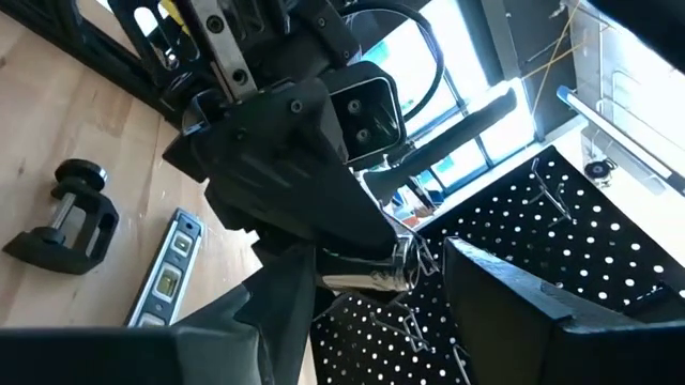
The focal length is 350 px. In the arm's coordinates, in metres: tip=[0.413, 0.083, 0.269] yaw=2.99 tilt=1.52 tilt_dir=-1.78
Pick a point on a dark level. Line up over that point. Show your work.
Dark level: pixel (166, 272)
Going straight down, the gripper lands at: (382, 251)
Error right in the picture: about 0.003 m
Error up in the picture: about 0.204 m, ignoring height (the point only appears below the landing spot because of the viewpoint)
Picture right, in the arm's axes = (cos(yaw), sin(yaw)) = (cos(2.99), sin(2.99)) = (-0.989, 0.151)
Picture up, in the arm's axes = (-sin(yaw), cos(yaw)) = (-0.151, -0.989)
Move = error right * picture right + error up * picture up = 0.003 * (-0.989, 0.151) + 0.204 * (-0.151, -0.989) = (-0.034, -0.201) m
Target = tip + move = (0.413, 0.083) + (-0.034, -0.201) = (0.379, -0.118) m
Length of the move = sqrt((-0.034)^2 + (-0.201)^2) = 0.204 m
Already lined up (within 0.02 m)? 0.204 >= 0.02, so no
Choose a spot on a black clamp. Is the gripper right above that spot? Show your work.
Black clamp: pixel (65, 218)
Going straight down, the gripper lands at: (382, 251)
Error right in the picture: about -0.097 m
Error up in the picture: about 0.177 m
Picture right, in the arm's axes = (cos(yaw), sin(yaw)) = (cos(2.99), sin(2.99)) = (-0.989, 0.151)
Picture up, in the arm's axes = (-sin(yaw), cos(yaw)) = (-0.151, -0.989)
Move = error right * picture right + error up * picture up = -0.097 * (-0.989, 0.151) + 0.177 * (-0.151, -0.989) = (0.069, -0.190) m
Target = tip + move = (0.413, 0.083) + (0.069, -0.190) = (0.482, -0.107) m
Length of the move = sqrt(0.069^2 + (-0.190)^2) = 0.202 m
Lined up (within 0.02 m)? 0.202 >= 0.02, so no
